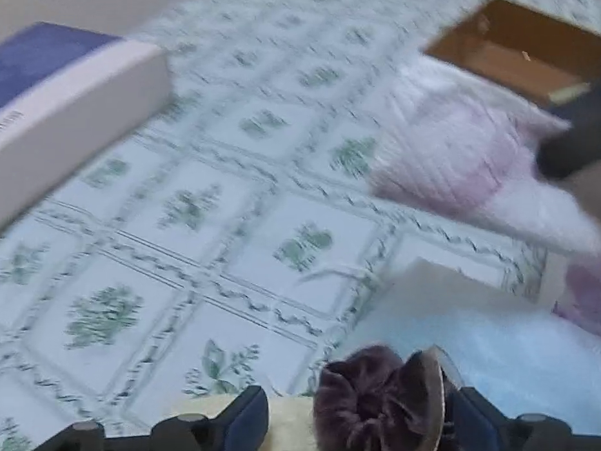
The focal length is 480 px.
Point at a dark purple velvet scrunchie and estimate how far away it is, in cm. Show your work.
Position in the image: (373, 404)
Endpoints: (315, 394), (428, 421)
Size in pixels = √((428 - 315)² + (421 - 394)²) = 116 px
Physical size ≈ 4.6 cm
Distance from the camera = focal length · physical size / size in pixels = 480 · 4.6 / 116 = 19.0 cm
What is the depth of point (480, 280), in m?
0.262
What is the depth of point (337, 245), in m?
0.298
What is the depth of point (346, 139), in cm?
36.6
